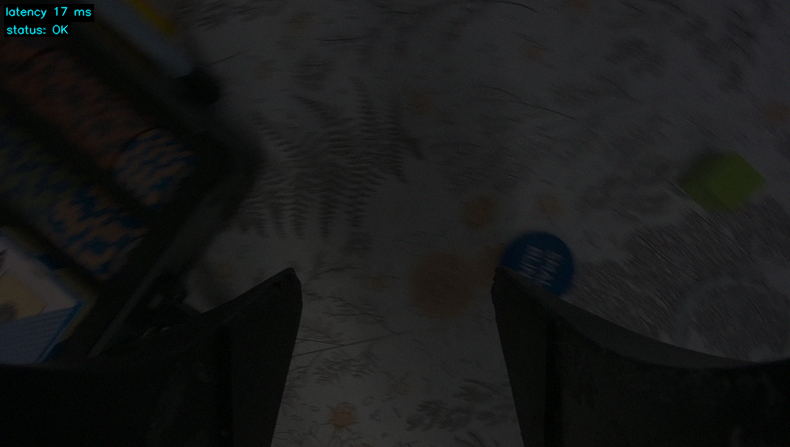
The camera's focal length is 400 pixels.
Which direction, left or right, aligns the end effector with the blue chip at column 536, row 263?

right

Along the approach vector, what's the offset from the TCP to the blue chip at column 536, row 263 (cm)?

6.8cm

